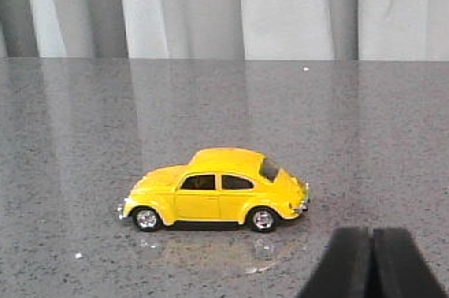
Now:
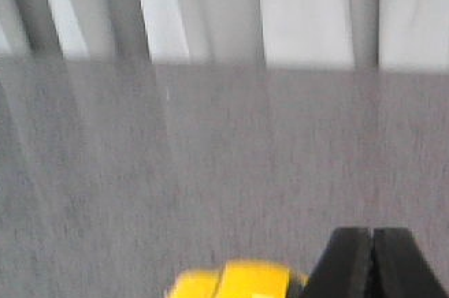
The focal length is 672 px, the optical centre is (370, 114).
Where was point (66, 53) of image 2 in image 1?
[43, 52]
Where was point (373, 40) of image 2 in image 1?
[351, 35]
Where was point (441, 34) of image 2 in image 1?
[419, 21]
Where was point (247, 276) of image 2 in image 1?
[217, 155]
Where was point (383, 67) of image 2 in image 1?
[363, 60]
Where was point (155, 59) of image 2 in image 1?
[132, 53]
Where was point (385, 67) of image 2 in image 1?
[364, 60]
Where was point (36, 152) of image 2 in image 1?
[2, 112]
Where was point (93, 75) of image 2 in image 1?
[69, 68]
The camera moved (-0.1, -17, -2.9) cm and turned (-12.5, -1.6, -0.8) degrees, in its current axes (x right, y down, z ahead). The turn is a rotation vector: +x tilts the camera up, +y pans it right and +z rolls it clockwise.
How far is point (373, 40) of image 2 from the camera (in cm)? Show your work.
Same point in image 1: (351, 35)
Lens distortion: small
Without the rotation = (351, 35) rotated by (12.5, 1.6, 0.8) degrees = (372, -120)
Shift in y = -120 - 40 = -160 px
Pixels from centre = -120 - 114 = -234 px
Depth = (focal length × move down - pixels from centre × move ahead) / shift = (672 × (-17) - (-234) × (-2.9)) / (-160) = (-11424 - 678.6) / (-160) = -12102.6 / (-160) = 75.6 cm
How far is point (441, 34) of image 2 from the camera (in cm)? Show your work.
Same point in image 1: (419, 21)
Lens distortion: small
Without the rotation = (419, 21) rotated by (12.5, 1.6, 0.8) degrees = (444, -135)
Shift in y = -135 - 34 = -169 px
Pixels from centre = -135 - 114 = -249 px
Depth = (focal length × move down - pixels from centre × move ahead) / shift = (672 × (-17) - (-249) × (-2.9)) / (-169) = (-11424 - 722.1) / (-169) = -12146.1 / (-169) = 71.9 cm
